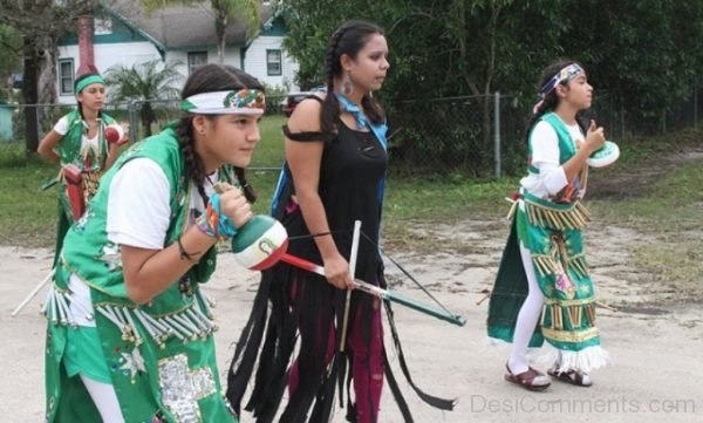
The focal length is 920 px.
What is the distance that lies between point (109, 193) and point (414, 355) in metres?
3.29

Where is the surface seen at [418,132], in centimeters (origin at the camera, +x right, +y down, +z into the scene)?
(107, -125, 1465)

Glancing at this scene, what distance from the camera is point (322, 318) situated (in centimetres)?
379

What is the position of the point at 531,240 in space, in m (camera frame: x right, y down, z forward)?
(0.94, 0.15, 4.84)

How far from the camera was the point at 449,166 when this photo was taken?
14672 millimetres

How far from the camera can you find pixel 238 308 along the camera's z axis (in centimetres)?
671

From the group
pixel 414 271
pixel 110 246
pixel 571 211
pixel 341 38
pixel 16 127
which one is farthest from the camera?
pixel 16 127

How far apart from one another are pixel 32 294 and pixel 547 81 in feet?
12.6

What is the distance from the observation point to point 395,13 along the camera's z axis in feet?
44.0

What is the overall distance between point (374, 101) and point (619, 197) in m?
9.27

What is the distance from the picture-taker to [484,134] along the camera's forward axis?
1426 centimetres

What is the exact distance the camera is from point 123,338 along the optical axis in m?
2.57

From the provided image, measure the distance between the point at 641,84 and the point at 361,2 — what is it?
7.87 metres

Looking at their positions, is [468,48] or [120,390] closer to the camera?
[120,390]

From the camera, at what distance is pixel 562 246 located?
488cm

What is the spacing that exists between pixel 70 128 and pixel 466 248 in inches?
152

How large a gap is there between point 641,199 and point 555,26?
3.49 meters

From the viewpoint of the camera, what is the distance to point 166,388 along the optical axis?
2.62m

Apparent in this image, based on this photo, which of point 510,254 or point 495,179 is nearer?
point 510,254

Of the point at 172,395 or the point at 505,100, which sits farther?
the point at 505,100

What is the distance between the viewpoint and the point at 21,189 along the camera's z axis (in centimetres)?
1509

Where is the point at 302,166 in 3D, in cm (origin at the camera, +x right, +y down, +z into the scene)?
(-19, -18, 363)

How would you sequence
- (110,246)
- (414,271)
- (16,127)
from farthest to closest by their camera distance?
(16,127), (414,271), (110,246)
